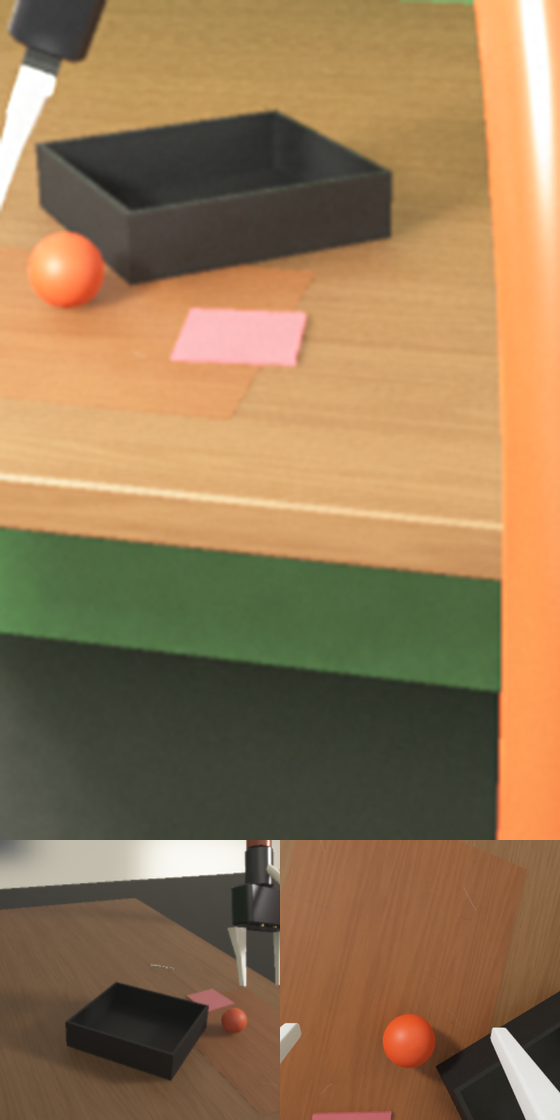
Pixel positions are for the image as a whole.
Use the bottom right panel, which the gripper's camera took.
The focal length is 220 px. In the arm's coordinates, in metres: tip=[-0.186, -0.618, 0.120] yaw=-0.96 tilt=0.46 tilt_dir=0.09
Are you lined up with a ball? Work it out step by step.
Ball: at (408, 1040)
Spot straight below the gripper: (381, 1004)
Gap right in the picture ≈ 0.017 m
Gap up in the picture ≈ -0.021 m
Picture right, in the arm's axes = (cos(yaw), sin(yaw)) = (cos(-0.96), sin(-0.96)) = (0.574, -0.819)
Picture up, in the arm's axes = (-sin(yaw), cos(yaw)) = (0.819, 0.574)
Move = gap right · picture right + gap up · picture up = 0.017 · (0.574, -0.819) + (-0.021) · (0.819, 0.574) = (-0.007, -0.026) m
Target = tip + move = (-0.186, -0.618) + (-0.007, -0.026) = (-0.193, -0.644) m
Distance to move = √((-0.007)² + (-0.026)²) = 0.027 m
Lined up (within 0.02 m)? 0.027 ≥ 0.02, so no
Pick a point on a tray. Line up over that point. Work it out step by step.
Tray: at (555, 1054)
Spot straight below the gripper: (381, 1004)
Gap right in the picture ≈ 0.187 m
Gap up in the picture ≈ -0.057 m
Picture right, in the arm's axes = (cos(yaw), sin(yaw)) = (cos(-0.96), sin(-0.96)) = (0.574, -0.819)
Picture up, in the arm's axes = (-sin(yaw), cos(yaw)) = (0.819, 0.574)
Move = gap right · picture right + gap up · picture up = 0.187 · (0.574, -0.819) + (-0.057) · (0.819, 0.574) = (0.061, -0.186) m
Target = tip + move = (-0.186, -0.618) + (0.061, -0.186) = (-0.125, -0.804) m
Distance to move = √(0.061² + (-0.186)²) = 0.196 m
Lined up to begin with (within 0.02 m)? 0.196 ≥ 0.02, so no
